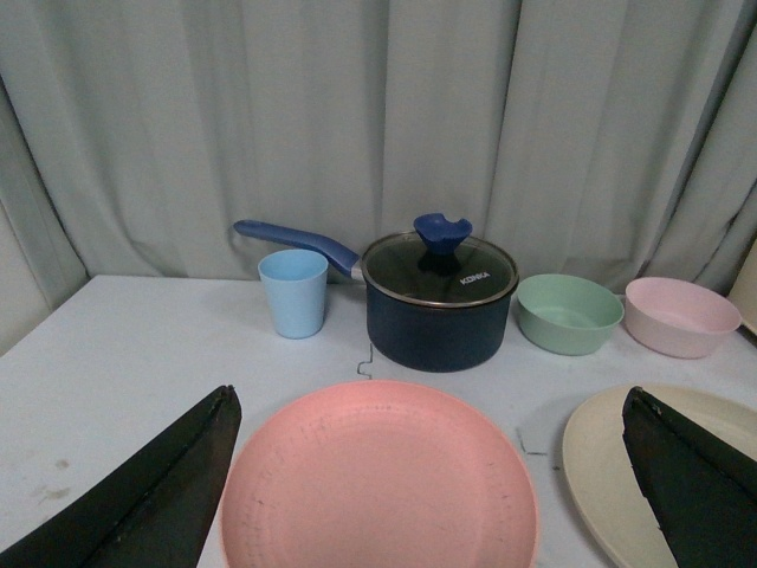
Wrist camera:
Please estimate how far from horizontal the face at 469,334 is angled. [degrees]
86°
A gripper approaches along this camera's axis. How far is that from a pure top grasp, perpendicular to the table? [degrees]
59°
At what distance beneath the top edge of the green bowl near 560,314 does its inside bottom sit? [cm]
4.4 centimeters
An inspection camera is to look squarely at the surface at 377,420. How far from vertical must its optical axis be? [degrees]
22°
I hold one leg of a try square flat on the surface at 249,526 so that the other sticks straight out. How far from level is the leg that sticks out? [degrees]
59°
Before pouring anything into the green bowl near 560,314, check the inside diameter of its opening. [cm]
11.5 centimeters
